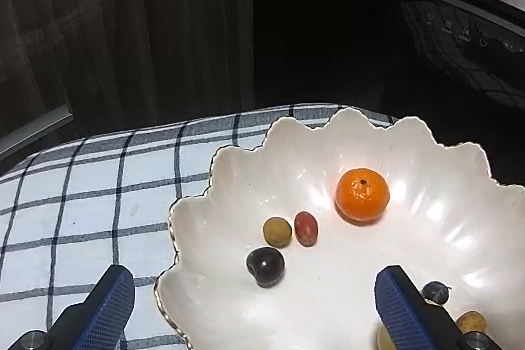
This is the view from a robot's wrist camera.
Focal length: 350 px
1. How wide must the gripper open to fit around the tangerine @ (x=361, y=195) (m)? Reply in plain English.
The real-world width of the tangerine @ (x=361, y=195) is close to 0.045 metres.
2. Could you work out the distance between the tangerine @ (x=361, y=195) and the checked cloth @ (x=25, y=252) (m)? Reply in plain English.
The segment joining the tangerine @ (x=361, y=195) and the checked cloth @ (x=25, y=252) has a length of 0.306 metres.
